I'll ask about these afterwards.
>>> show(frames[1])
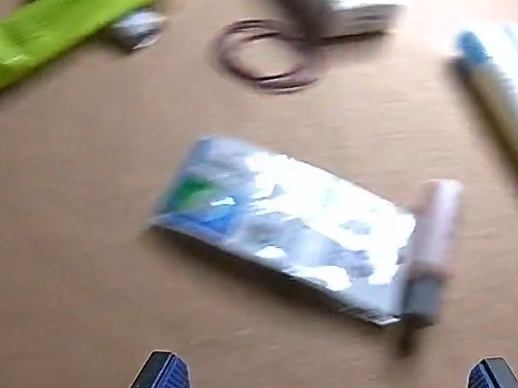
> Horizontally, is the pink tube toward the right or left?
right
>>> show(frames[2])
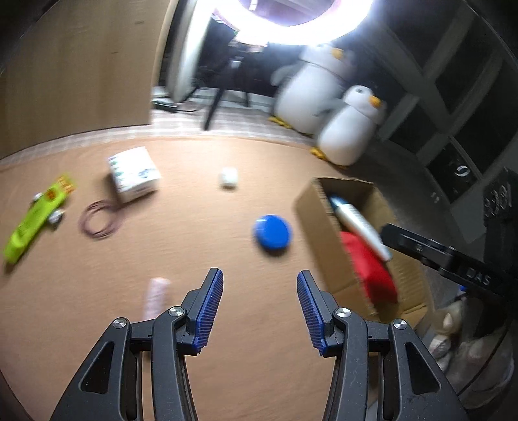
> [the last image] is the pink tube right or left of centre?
left
